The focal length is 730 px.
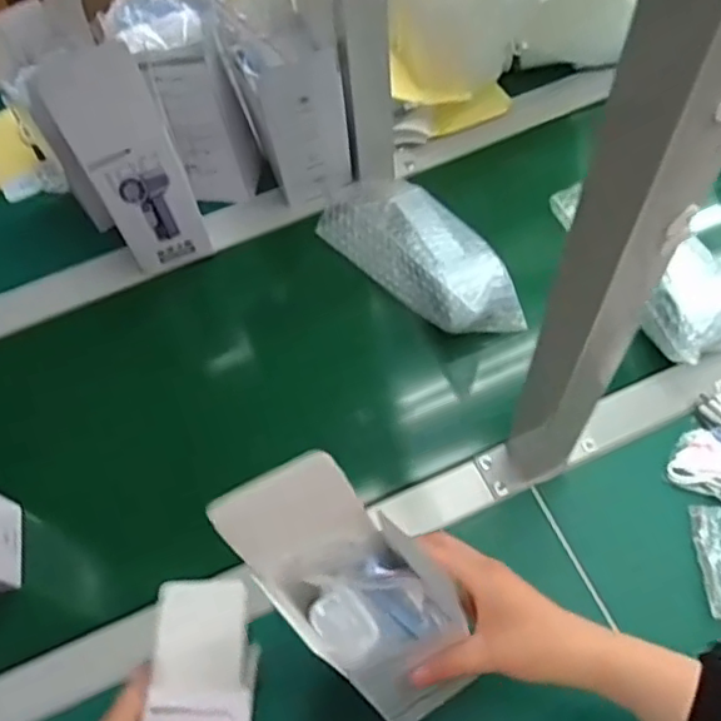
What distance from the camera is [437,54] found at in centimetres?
73.3

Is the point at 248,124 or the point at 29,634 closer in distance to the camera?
the point at 248,124

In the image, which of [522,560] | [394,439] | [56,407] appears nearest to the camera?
[522,560]

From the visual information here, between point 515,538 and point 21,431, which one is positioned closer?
point 515,538

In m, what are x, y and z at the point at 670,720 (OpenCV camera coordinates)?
(0.170, 0.198, 0.386)

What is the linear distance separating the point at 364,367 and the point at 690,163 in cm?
82.0

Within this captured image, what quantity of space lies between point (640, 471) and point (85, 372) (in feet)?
1.773

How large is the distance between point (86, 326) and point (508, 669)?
533mm

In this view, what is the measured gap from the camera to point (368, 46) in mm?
610

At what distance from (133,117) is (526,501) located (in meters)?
0.438

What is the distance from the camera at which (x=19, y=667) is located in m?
0.810

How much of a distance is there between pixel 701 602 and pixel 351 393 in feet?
2.104

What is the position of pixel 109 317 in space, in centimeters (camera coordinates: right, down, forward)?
(-25.5, -4.3, 74.9)

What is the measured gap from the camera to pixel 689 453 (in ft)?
1.945

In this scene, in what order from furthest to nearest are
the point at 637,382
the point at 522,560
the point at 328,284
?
the point at 328,284 → the point at 637,382 → the point at 522,560

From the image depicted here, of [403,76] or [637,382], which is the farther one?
[403,76]

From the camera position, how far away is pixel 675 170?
0.946 feet

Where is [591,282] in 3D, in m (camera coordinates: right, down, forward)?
(0.117, -0.039, 0.369)

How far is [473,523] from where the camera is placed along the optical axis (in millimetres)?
614

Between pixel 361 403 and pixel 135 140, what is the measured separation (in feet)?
1.975

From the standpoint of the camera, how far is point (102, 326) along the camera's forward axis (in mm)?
747

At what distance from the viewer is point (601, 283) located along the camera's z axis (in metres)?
0.359

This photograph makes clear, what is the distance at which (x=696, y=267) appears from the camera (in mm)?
621
